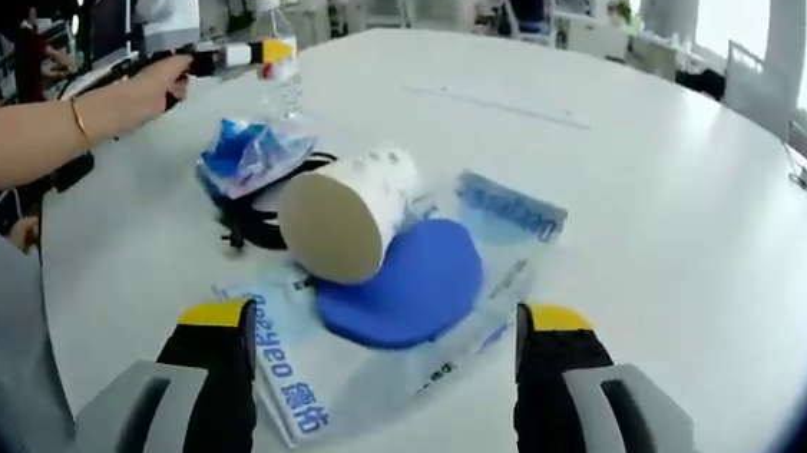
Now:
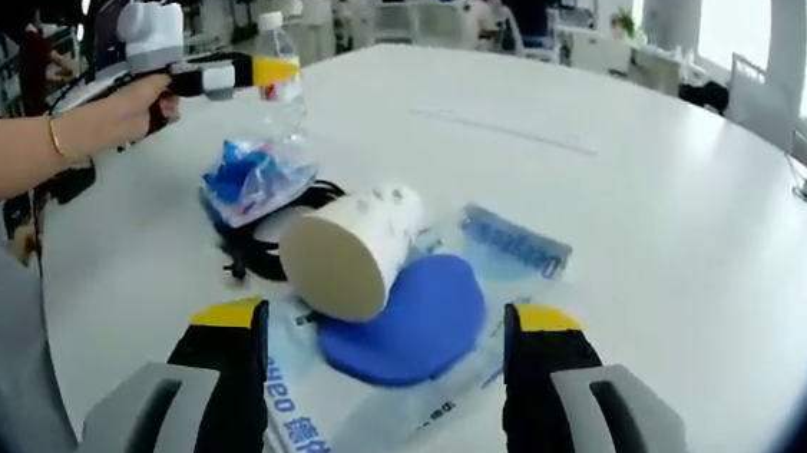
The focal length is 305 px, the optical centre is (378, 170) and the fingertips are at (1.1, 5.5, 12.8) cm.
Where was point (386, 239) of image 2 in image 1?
[382, 196]
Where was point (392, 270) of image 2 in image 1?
[388, 229]
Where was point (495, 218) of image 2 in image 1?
[490, 184]
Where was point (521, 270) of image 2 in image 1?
[517, 233]
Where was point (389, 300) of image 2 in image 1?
[385, 260]
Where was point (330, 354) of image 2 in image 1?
[328, 318]
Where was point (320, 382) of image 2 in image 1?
[318, 345]
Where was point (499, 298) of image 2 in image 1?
[496, 262]
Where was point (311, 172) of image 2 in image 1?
[308, 145]
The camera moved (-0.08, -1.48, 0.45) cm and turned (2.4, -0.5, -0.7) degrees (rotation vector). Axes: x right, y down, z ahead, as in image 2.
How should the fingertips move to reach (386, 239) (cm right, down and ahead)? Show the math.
Match in image 1: (382, 196)
Lens distortion: small
Corrected for the turn = (382, 196) rotated by (-2.4, 0.5, 0.7) degrees = (384, 209)
Shift in y = 209 − 239 = -30 px
Pixels from centre = 209 − 170 = 39 px
Depth = (focal length × move down − pixels from centre × move ahead) ÷ shift = (305 × (-1.48) − 39 × 0.45) ÷ (-30) = (-451.4 − 17.55) ÷ (-30) = -468.95 ÷ (-30) = 15.6 cm
Right of the camera = (x − centre x) × depth ÷ focal length = (386 − 378) × 15.6 ÷ 305 = 0.4 cm
Down from the camera = (y − centre y) × depth ÷ focal length = (239 − 170) × 15.6 ÷ 305 = 3.5 cm
Offset = (right, down, depth) − fingertips = (0.4, 3.5, 15.6) − (1.1, 5.5, 12.8) = (-0.7, -2.0, 2.8) cm
Between the fingers? no
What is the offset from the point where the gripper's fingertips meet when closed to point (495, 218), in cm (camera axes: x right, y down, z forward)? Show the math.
Match in image 1: (490, 184)
Lens distortion: too large to triangulate
Estimated depth ≈ 21.8 cm
Right of the camera ≈ 8.9 cm
Down from the camera ≈ 3.6 cm
Offset = (right, down, depth) − fingertips = (8.9, 3.6, 21.8) − (1.1, 5.5, 12.8) = (7.8, -1.9, 9.0) cm
Between the fingers? no
